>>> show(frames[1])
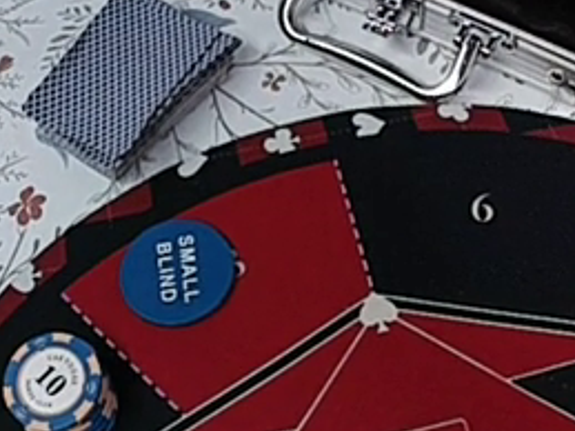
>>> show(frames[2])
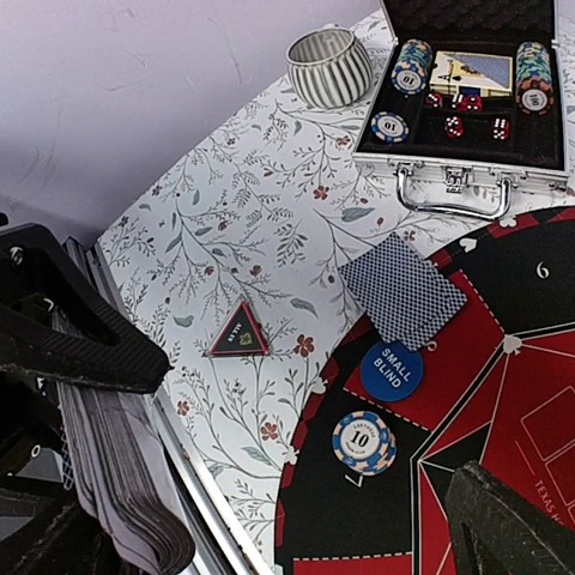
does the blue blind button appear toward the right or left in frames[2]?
right
